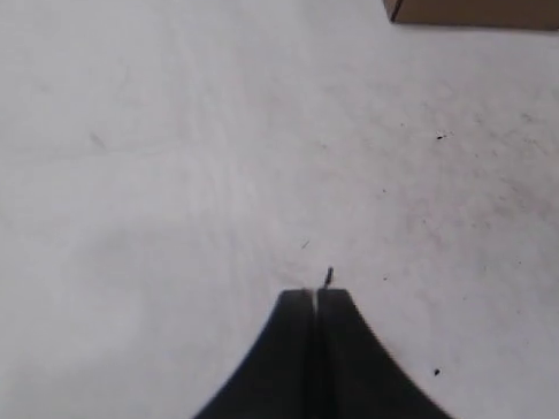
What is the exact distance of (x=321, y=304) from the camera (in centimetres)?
10.7

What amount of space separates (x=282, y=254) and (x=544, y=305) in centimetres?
14.6

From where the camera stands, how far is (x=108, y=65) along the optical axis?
0.32m

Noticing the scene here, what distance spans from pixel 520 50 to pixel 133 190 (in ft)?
0.96

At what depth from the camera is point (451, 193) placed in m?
0.33

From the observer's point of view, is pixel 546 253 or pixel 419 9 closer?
pixel 546 253

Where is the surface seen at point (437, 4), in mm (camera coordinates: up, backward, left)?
(148, -397, -114)

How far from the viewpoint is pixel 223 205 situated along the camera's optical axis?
29.4 cm

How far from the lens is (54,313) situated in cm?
25.5

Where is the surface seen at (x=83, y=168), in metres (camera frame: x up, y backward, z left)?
(0.021, -0.288, 0.097)

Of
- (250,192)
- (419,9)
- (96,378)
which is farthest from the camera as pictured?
(419,9)

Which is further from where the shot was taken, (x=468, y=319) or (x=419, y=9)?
(x=419, y=9)

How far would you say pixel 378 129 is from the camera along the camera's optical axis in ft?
1.11

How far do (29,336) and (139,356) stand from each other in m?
0.05

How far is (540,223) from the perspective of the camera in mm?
332

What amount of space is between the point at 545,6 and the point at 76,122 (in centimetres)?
34.8

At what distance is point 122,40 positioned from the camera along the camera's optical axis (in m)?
0.33

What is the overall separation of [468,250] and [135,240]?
177 mm

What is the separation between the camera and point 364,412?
0.242 ft

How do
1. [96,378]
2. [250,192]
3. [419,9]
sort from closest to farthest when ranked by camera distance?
[96,378]
[250,192]
[419,9]

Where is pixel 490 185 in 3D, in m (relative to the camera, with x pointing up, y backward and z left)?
(0.014, -0.337, -0.127)

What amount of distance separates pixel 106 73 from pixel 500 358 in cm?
25.8

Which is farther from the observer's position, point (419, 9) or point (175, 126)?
point (419, 9)
